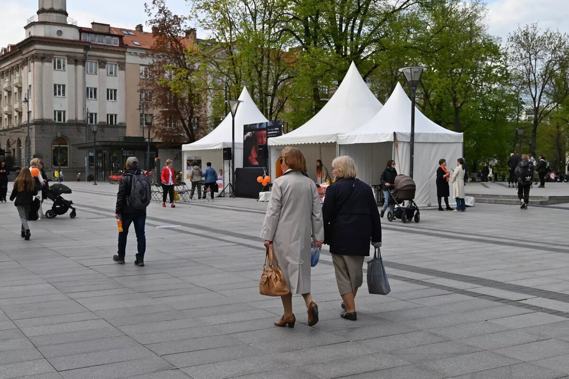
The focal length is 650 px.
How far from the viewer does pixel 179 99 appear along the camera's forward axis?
54375 mm

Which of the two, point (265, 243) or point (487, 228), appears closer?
point (265, 243)

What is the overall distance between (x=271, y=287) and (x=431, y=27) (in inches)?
1519

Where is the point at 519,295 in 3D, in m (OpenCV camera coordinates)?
(2.81, 1.26, 7.81)

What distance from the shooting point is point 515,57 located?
1954 inches

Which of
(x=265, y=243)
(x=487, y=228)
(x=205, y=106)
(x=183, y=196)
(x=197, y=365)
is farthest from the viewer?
(x=205, y=106)

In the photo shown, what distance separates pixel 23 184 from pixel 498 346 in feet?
35.2

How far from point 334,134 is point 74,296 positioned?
55.4 feet

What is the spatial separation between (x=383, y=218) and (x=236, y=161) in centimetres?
1385

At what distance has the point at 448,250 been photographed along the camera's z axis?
11867mm

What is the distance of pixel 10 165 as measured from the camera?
204 feet

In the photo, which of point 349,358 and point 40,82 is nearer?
point 349,358

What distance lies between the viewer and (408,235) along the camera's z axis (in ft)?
47.5

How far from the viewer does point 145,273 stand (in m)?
9.40

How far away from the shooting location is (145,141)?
6219 cm

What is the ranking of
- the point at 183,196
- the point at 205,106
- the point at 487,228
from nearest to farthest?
the point at 487,228 → the point at 183,196 → the point at 205,106

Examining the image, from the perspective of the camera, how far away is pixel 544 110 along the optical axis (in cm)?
5847

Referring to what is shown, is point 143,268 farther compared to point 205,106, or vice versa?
point 205,106

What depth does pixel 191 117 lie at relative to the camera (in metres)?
54.2

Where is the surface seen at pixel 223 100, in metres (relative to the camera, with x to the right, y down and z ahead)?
(-4.19, -6.10, 45.00)

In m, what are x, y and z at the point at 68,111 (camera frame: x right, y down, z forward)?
(-23.80, -8.60, 71.88)

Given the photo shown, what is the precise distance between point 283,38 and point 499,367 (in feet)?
111

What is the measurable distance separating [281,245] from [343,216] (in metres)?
0.76
